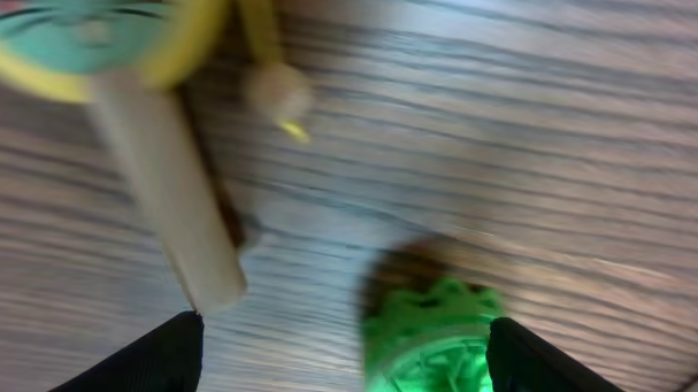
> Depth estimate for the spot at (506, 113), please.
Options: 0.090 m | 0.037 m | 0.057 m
0.090 m
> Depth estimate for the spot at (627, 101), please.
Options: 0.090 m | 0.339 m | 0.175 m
0.090 m
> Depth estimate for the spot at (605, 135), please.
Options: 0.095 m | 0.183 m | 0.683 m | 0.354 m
0.095 m
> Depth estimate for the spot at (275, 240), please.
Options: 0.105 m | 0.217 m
0.105 m
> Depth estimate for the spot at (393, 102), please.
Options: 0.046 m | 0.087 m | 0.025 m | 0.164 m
0.087 m
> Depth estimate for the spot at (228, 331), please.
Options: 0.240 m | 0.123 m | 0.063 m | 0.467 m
0.123 m
